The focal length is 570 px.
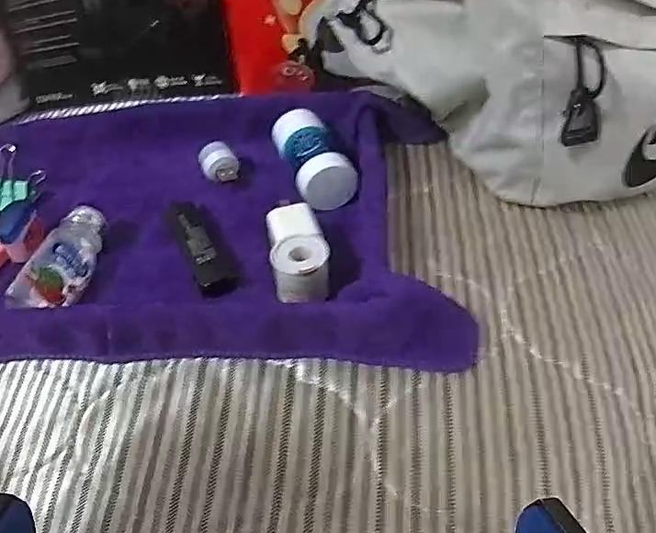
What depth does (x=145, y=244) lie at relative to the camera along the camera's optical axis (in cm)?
35.4

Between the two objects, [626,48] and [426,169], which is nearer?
[626,48]

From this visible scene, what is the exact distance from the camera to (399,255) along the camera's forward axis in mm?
346

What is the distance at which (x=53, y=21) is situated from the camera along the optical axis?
1.417 feet

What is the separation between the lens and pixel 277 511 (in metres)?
0.238

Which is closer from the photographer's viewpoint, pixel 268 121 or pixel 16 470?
pixel 16 470

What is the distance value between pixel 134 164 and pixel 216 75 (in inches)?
4.82

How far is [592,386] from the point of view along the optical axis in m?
0.278

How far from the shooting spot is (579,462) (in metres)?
0.247

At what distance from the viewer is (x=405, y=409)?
0.273 metres

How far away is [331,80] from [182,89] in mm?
138

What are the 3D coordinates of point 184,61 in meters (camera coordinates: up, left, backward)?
(0.184, 0.122, -0.467)

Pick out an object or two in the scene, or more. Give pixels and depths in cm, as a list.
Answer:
- striped quilted bed (632,401): 27.0 cm

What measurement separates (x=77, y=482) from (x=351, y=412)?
14.3 cm

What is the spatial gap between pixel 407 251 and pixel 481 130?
96mm

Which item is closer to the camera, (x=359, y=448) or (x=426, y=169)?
(x=359, y=448)

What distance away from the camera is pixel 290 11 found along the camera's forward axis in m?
0.411

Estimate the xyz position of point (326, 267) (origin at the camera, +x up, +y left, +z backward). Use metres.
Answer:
(-0.001, 0.001, -0.304)
